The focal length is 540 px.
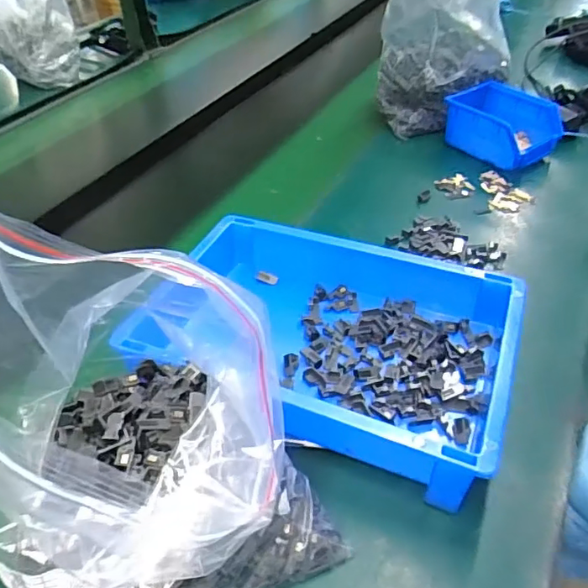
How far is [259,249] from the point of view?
23.40 inches

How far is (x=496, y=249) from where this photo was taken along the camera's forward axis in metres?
0.63

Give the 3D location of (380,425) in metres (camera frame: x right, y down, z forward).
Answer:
(0.061, 0.092, 0.378)

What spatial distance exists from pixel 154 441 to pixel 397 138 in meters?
0.67

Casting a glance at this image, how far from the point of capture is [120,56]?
1270 mm

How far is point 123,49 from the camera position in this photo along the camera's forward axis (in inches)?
49.88

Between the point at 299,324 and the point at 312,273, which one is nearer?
the point at 299,324

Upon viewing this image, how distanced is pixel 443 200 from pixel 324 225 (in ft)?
0.56

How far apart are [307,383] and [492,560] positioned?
19.1 centimetres

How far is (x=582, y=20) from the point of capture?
1125mm

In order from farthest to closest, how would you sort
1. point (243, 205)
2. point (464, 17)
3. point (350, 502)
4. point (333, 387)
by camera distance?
1. point (464, 17)
2. point (243, 205)
3. point (333, 387)
4. point (350, 502)

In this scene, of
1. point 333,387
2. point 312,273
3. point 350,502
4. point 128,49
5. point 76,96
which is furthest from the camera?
point 128,49

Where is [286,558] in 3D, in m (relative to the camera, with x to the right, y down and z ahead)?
(-0.005, 0.171, 0.350)

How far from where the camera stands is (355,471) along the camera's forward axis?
0.43 m

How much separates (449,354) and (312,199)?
13.03 inches

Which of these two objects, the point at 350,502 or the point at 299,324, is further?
the point at 299,324

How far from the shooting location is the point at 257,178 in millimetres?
785

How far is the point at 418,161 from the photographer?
2.625ft

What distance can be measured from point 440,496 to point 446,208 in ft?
1.38

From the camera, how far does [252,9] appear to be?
162.3 cm

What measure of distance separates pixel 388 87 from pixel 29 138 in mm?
687

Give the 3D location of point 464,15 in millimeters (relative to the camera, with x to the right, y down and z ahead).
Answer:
(266, -435, 846)

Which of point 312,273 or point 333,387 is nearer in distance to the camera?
point 333,387
